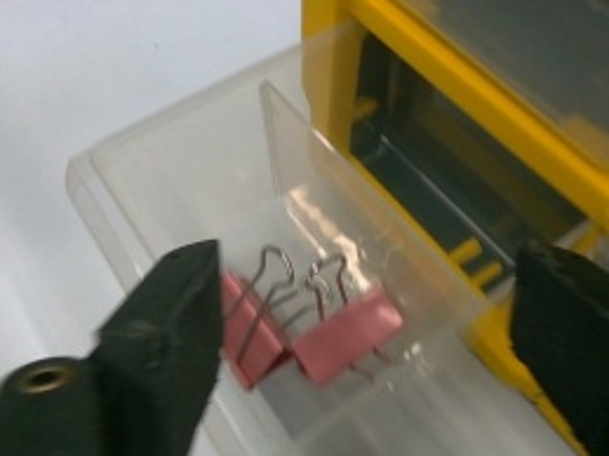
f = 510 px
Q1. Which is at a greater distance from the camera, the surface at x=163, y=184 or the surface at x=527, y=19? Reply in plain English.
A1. The surface at x=163, y=184 is the more distant one.

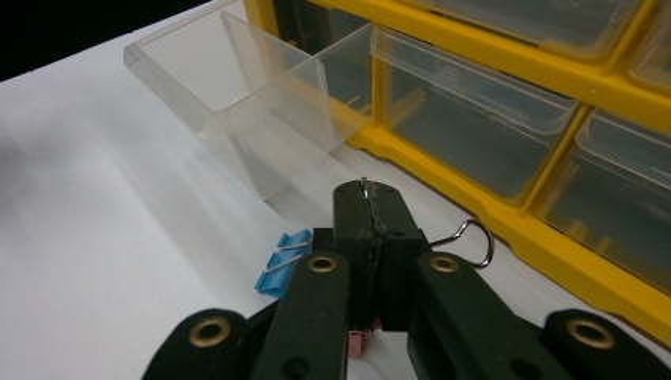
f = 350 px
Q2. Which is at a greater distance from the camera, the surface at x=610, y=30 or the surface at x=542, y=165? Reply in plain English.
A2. The surface at x=542, y=165 is the more distant one.

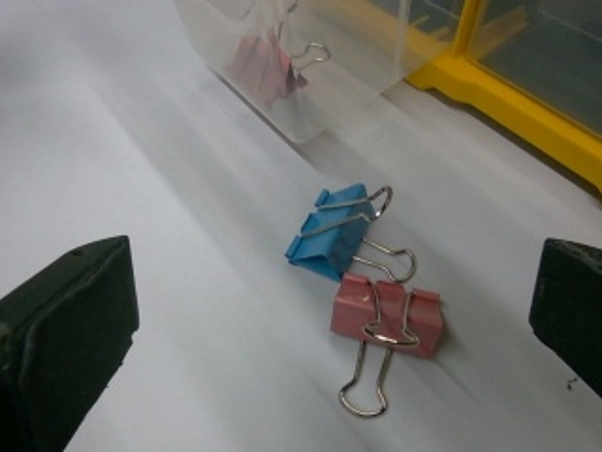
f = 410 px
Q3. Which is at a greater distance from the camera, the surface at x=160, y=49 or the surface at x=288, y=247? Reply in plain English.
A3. The surface at x=160, y=49 is the more distant one.

